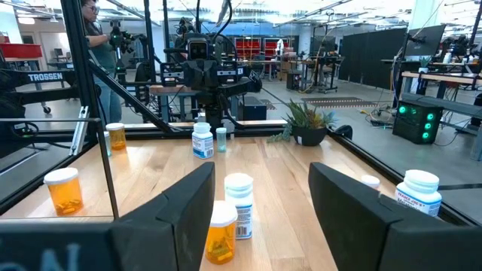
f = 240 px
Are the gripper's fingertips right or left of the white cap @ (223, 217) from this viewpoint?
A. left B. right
B.
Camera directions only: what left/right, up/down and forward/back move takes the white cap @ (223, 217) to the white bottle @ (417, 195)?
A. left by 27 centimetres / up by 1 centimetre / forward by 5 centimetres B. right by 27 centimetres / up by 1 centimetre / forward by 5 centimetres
B.
